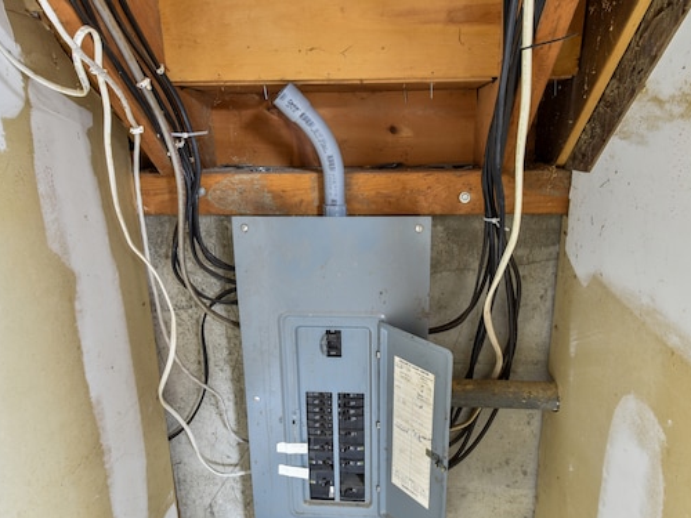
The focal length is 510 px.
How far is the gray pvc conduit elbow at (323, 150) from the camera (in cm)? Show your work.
Opposite edges: (286, 84), (346, 215)
True size: about 29.1 cm
Apparent size = sqrt((346 - 286)^2 + (215 - 84)^2) = 144 px
Distance = focal length * true size / apparent size = 510 * 29.1 / 144 = 103.1 cm
